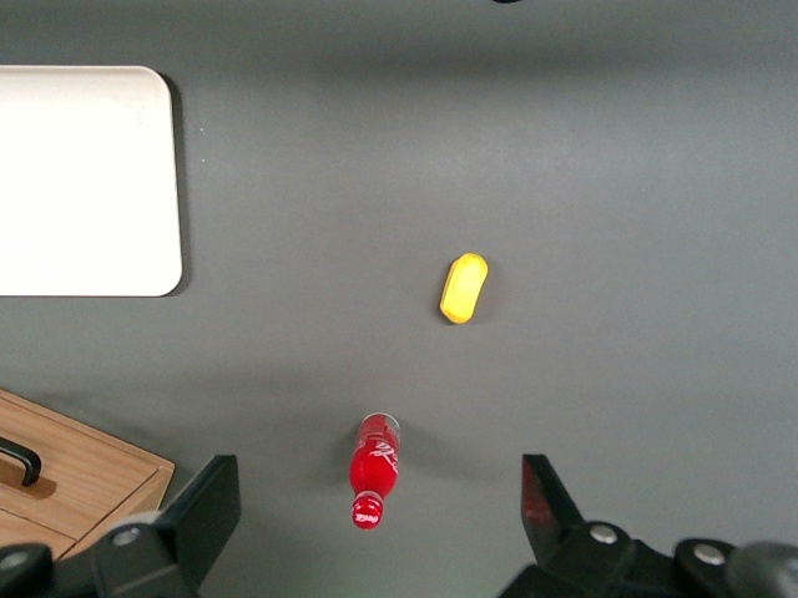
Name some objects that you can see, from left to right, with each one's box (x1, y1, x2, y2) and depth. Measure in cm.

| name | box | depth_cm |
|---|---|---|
| wooden drawer box | [0, 390, 173, 558] | 54.5 |
| white tray | [0, 66, 182, 297] | 57.3 |
| red soda bottle | [349, 414, 400, 529] | 49.2 |
| yellow plastic object | [440, 253, 488, 324] | 55.7 |

